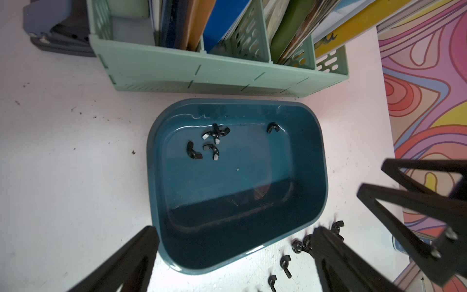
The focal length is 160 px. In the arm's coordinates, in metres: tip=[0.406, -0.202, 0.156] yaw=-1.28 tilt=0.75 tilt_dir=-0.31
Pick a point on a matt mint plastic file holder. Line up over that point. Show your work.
Matt mint plastic file holder: at (202, 76)
Where the gripper would land: (186, 197)
Offset right in the image ≈ 0.002 m
Offset up in the image ≈ 0.132 m
Image right, in the arm's axes = (cos(yaw), sin(yaw)) = (cos(-1.28), sin(-1.28)) = (0.287, -0.958)
Image up, in the arm's axes = (-sin(yaw), cos(yaw)) = (0.958, 0.287)
Move = offset right × image right + offset up × image up = 0.002 × (0.287, -0.958) + 0.132 × (0.958, 0.287) = (0.127, 0.036) m
Goal = tip + move = (0.406, -0.202) + (0.127, 0.036) = (0.533, -0.166) m
Distance to move = √(0.127² + 0.036²) = 0.132 m
Already lined up (within 0.02 m)? 0.132 ≥ 0.02, so no
